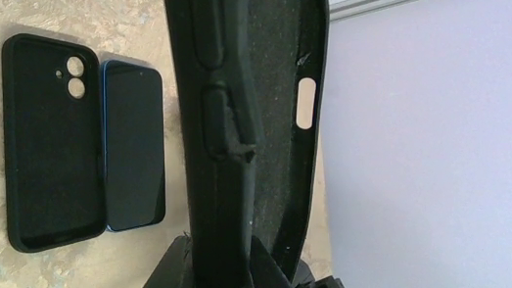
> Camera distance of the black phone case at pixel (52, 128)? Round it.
0.28m
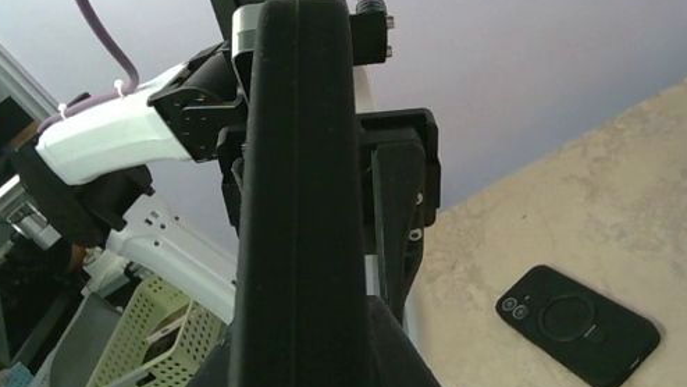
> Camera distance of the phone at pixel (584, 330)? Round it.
0.49m
